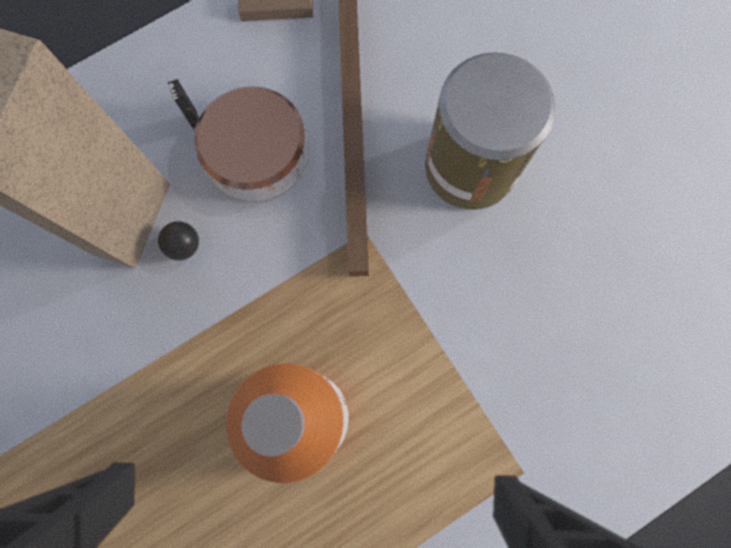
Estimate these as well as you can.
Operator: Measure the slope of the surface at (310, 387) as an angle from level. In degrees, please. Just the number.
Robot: 56
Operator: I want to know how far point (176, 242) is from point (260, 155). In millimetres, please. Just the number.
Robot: 90
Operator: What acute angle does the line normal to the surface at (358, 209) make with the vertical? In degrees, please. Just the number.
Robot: 0
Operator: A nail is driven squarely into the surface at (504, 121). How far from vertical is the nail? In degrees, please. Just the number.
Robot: 0
